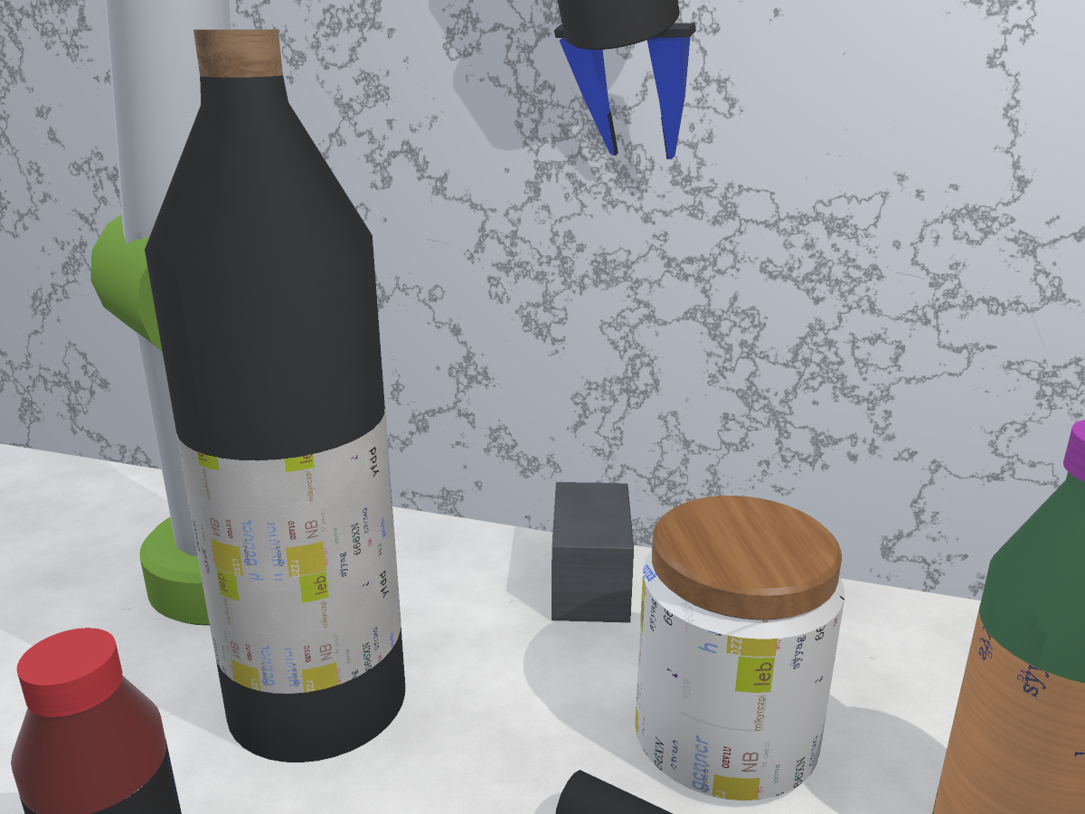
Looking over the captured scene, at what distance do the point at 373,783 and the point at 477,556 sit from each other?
19.0 centimetres

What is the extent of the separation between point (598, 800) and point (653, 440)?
45.1cm

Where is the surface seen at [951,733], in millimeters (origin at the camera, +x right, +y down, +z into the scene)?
(161, 128, 353)

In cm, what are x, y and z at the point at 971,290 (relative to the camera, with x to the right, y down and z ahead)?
(31.8, -8.6, 66.5)

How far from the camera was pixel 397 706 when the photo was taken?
17.37 inches

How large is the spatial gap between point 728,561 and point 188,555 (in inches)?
12.31

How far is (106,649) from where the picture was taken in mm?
305

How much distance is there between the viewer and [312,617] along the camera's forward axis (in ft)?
1.26

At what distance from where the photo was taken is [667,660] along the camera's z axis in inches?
14.88

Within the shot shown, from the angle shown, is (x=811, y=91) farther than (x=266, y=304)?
Yes

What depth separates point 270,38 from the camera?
328 mm

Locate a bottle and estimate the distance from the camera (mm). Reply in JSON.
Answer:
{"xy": [279, 414], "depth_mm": 347}

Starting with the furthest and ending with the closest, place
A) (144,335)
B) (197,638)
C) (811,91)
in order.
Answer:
(811,91) > (197,638) > (144,335)

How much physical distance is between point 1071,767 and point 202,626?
0.42 m

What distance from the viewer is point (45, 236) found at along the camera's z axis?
2.961 feet

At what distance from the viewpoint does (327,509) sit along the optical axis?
14.58 inches

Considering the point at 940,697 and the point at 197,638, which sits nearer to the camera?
the point at 940,697

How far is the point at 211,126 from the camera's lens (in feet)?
1.08
